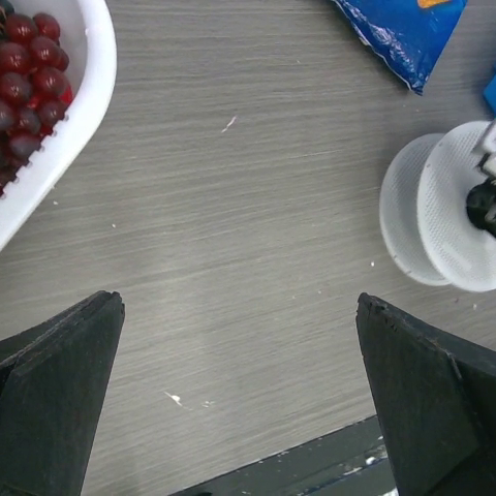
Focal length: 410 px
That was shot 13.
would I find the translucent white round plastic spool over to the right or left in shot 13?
right
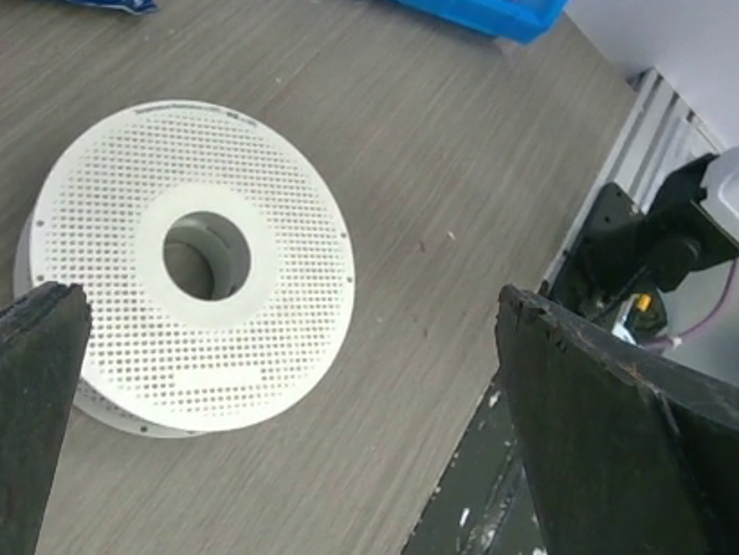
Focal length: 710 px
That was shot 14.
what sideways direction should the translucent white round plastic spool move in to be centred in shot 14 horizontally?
right
